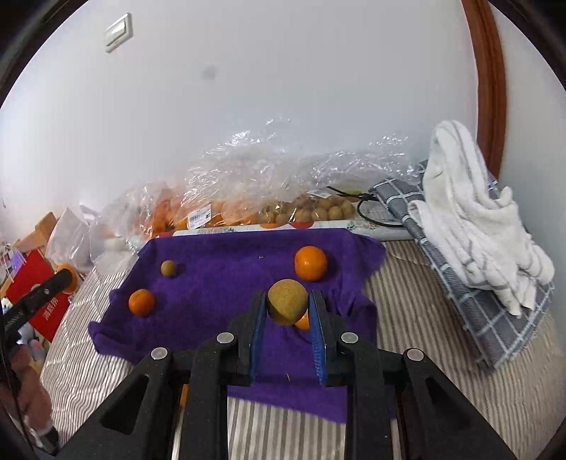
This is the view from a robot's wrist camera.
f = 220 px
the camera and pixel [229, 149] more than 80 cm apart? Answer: no
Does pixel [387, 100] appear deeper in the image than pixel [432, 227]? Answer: yes
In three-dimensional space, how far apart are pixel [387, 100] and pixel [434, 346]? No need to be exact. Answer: ~40 cm
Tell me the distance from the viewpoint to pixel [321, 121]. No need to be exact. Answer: ~35 cm
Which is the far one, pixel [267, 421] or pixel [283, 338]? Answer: pixel [283, 338]
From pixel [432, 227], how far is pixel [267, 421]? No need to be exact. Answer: ~27 cm
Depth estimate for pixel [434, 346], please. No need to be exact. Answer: ~17 cm
